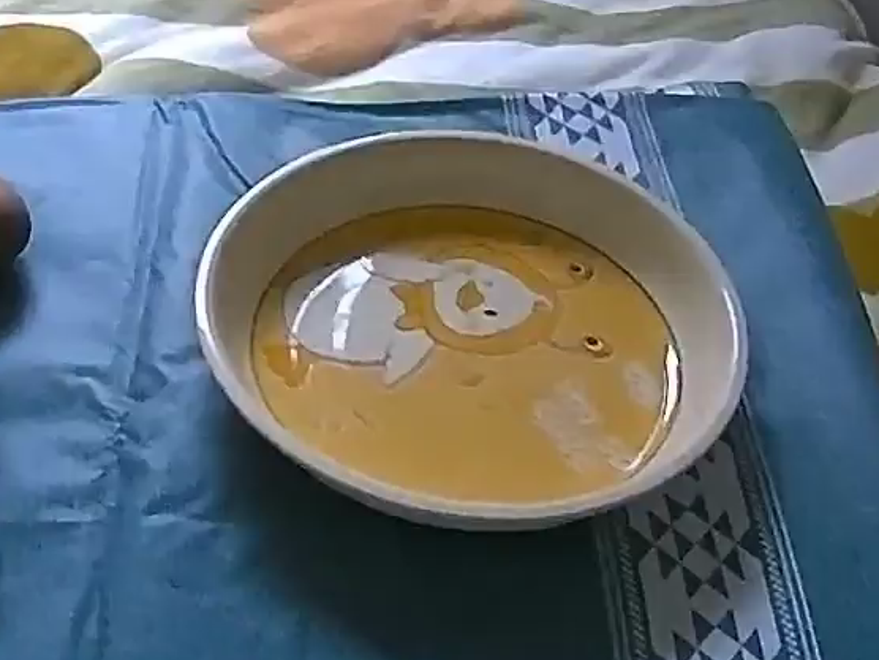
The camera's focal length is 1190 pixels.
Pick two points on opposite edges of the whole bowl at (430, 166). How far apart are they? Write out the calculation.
Real span ~ 19.9 cm
Edge pixels: (198, 330), (743, 330)
Span in pixels = 743 - 198 = 545 px
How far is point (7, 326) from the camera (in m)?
0.460
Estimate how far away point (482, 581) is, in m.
0.379
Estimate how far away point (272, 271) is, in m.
0.464
